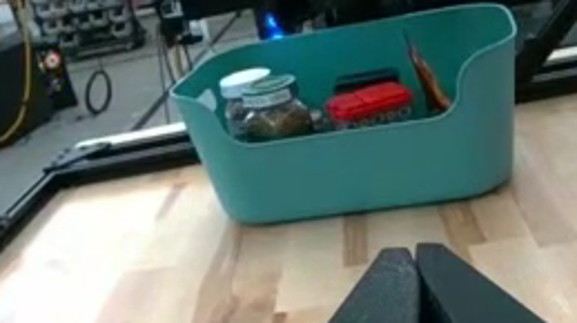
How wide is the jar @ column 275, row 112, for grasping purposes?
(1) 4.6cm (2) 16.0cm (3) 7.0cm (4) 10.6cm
(1)
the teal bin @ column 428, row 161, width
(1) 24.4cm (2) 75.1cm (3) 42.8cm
(1)
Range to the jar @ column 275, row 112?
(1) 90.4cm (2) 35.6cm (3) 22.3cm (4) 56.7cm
(4)
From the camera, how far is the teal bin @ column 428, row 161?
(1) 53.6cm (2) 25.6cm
(1)
